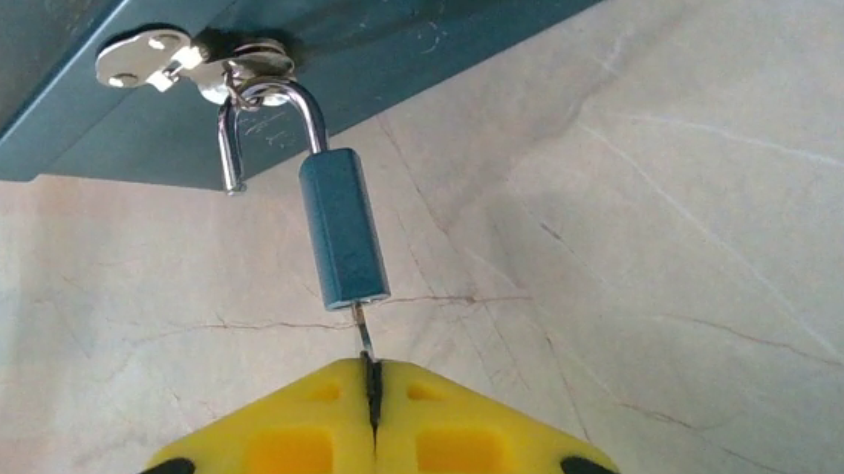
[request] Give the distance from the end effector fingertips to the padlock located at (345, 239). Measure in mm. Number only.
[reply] 25
